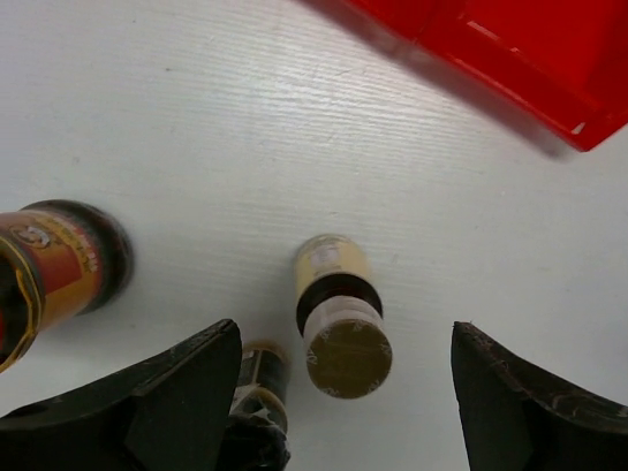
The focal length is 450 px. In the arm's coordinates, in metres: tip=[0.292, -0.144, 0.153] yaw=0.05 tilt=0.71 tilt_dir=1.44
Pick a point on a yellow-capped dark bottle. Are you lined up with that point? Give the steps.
Yellow-capped dark bottle: at (342, 328)
Spot straight below the gripper: (343, 331)
Error right in the image ~ -0.001 m
Error up in the image ~ 0.003 m
Image right, in the arm's axes = (cos(yaw), sin(yaw)) = (cos(0.05), sin(0.05)) = (0.999, 0.050)
Image up, in the arm's axes = (-sin(yaw), cos(yaw)) = (-0.050, 0.999)
Move = error right * image right + error up * image up = -0.001 * (0.999, 0.050) + 0.003 * (-0.050, 0.999) = (-0.001, 0.003) m
Target = tip + move = (0.292, -0.144) + (-0.001, 0.003) = (0.291, -0.141) m
Length of the move = sqrt((-0.001)**2 + 0.003**2) = 0.003 m
Lined up (within 0.02 m)? 0.003 < 0.02, so yes
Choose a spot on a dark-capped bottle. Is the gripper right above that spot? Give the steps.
Dark-capped bottle: at (256, 415)
Spot straight below the gripper: (343, 331)
Error right in the image ~ -0.034 m
Error up in the image ~ -0.052 m
Image right, in the arm's axes = (cos(yaw), sin(yaw)) = (cos(0.05), sin(0.05)) = (0.999, 0.050)
Image up, in the arm's axes = (-sin(yaw), cos(yaw)) = (-0.050, 0.999)
Move = error right * image right + error up * image up = -0.034 * (0.999, 0.050) + (-0.052) * (-0.050, 0.999) = (-0.031, -0.054) m
Target = tip + move = (0.292, -0.144) + (-0.031, -0.054) = (0.261, -0.198) m
Length of the move = sqrt((-0.031)**2 + (-0.054)**2) = 0.062 m
Lined up (within 0.02 m)? 0.062 >= 0.02, so no
